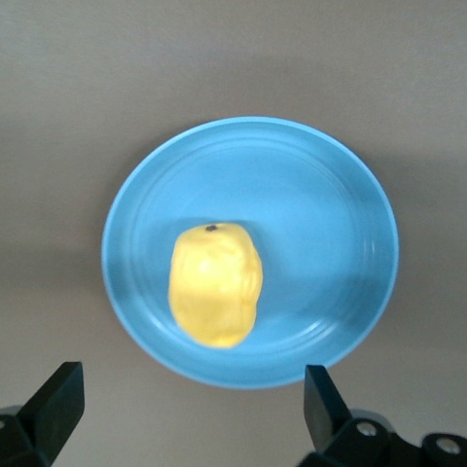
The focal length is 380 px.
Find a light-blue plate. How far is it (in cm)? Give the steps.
Location: (313, 209)
Endpoints: (102, 252), (398, 252)
Apparent span = 398 - 102 = 296 px
Physical span ≈ 19.8 cm
Depth = focal length × physical span / apparent span = 380 × 19.8 / 296 = 25.4 cm
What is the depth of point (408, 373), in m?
0.306
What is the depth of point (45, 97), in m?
0.244
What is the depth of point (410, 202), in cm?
26.1
